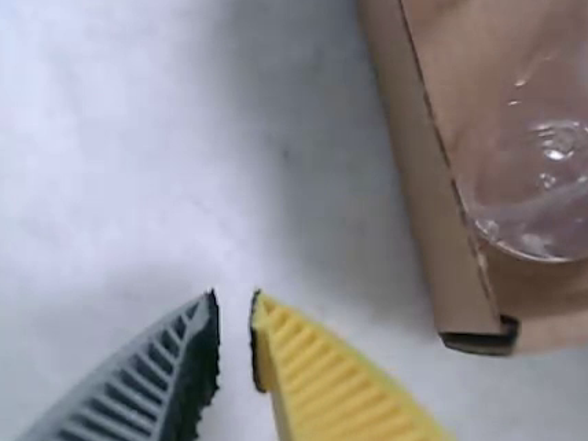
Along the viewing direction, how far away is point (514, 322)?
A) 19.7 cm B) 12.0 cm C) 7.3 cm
B) 12.0 cm
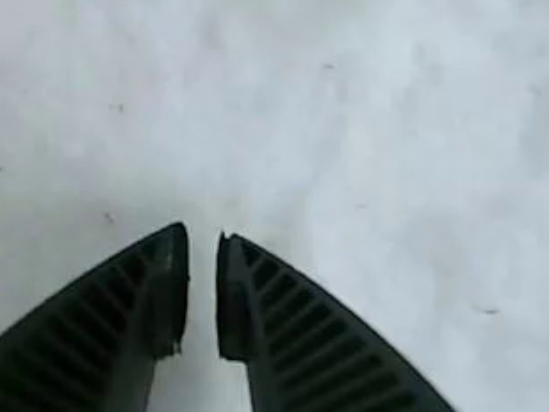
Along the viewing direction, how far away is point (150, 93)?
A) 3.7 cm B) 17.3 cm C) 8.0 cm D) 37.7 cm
B) 17.3 cm
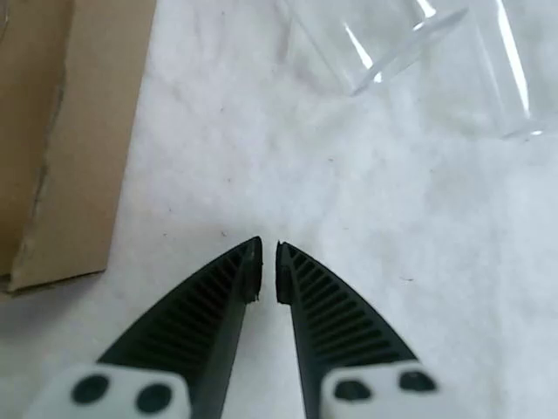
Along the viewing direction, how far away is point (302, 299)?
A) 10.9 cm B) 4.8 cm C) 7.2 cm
A) 10.9 cm
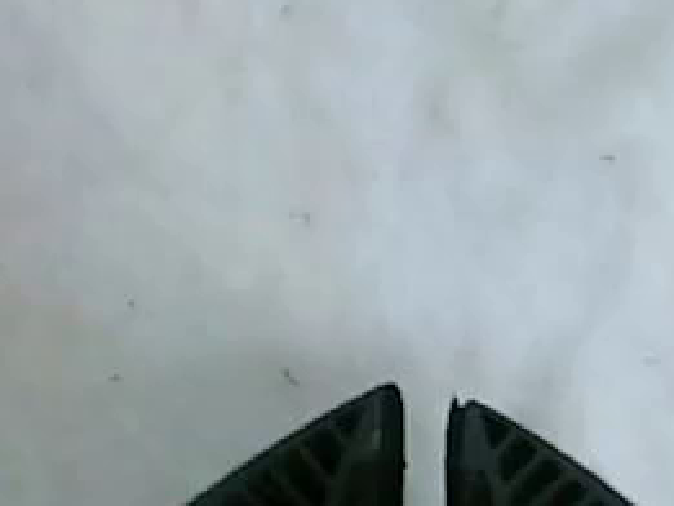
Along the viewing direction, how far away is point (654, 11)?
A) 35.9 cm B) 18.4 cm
B) 18.4 cm
